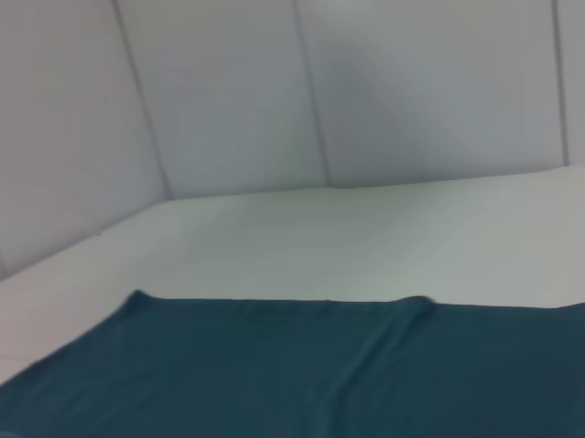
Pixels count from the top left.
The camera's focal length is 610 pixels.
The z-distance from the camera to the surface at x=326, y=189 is 112 centimeters.
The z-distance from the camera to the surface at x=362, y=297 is 64 centimeters.
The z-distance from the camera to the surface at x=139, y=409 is 53 centimeters.
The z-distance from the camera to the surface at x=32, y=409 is 57 centimeters.
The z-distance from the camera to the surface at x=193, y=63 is 114 centimeters.
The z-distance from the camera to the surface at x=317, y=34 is 100 centimeters.
